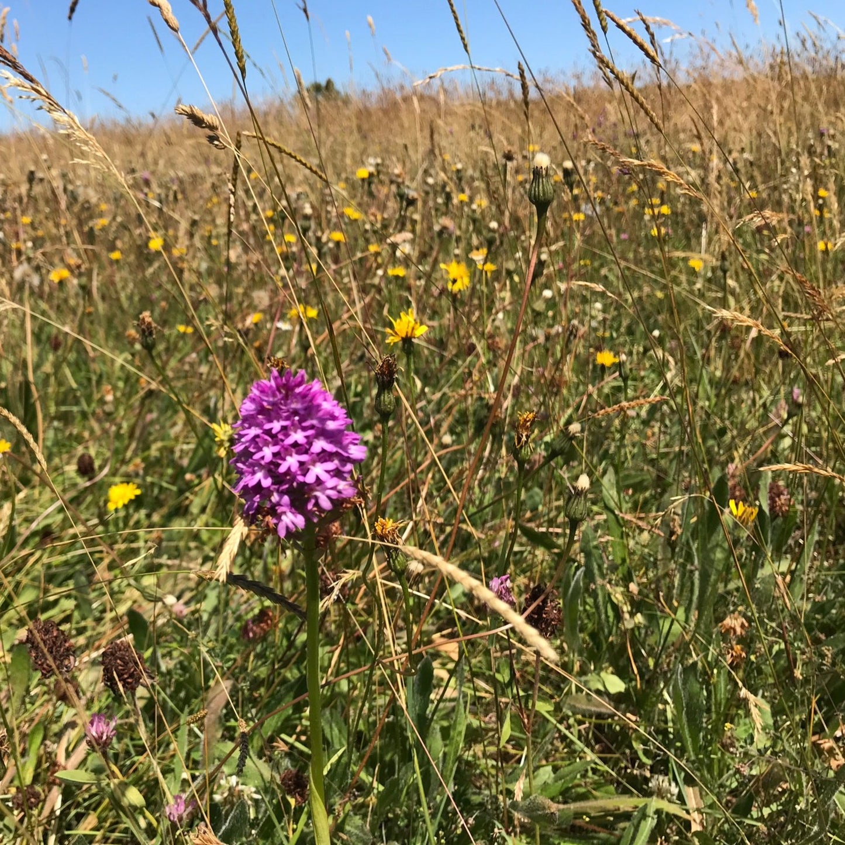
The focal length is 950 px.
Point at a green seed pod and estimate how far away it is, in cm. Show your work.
Location: (541, 184)
Endpoints: (541, 153), (541, 214)
Size in pixels = 214 - 153 = 61 px
Actual size: about 2.3 cm
Distance = focal length * actual size / size in pixels = 950 * 2.3 / 61 = 35.8 cm
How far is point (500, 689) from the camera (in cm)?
46.0
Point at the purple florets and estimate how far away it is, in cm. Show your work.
Location: (292, 451)
Endpoints: (289, 370), (294, 531)
Size in pixels = sqrt((294 - 289)^2 + (531 - 370)^2) = 161 px
Actual size: about 5.1 cm
Distance = focal length * actual size / size in pixels = 950 * 5.1 / 161 = 30.1 cm
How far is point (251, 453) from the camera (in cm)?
30.8
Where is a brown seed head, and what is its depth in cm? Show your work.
Location: (49, 648)
Endpoints: (34, 622), (65, 674)
Size in pixels = sqrt((65 - 34)^2 + (674 - 622)^2) = 61 px
Actual size: about 2.5 cm
Distance = focal length * actual size / size in pixels = 950 * 2.5 / 61 = 38.9 cm
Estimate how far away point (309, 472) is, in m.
0.30
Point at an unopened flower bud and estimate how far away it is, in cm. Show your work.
Location: (385, 387)
Endpoints: (383, 421), (387, 355)
Size in pixels = sqrt((387 - 383)^2 + (421 - 355)^2) = 66 px
Actual size: about 2.7 cm
Distance = focal length * actual size / size in pixels = 950 * 2.7 / 66 = 38.9 cm
